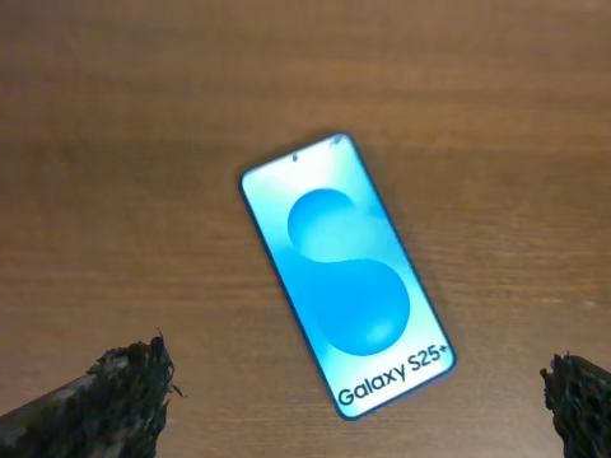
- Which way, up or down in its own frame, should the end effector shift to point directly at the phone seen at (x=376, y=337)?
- down
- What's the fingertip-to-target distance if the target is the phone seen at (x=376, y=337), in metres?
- 0.150 metres
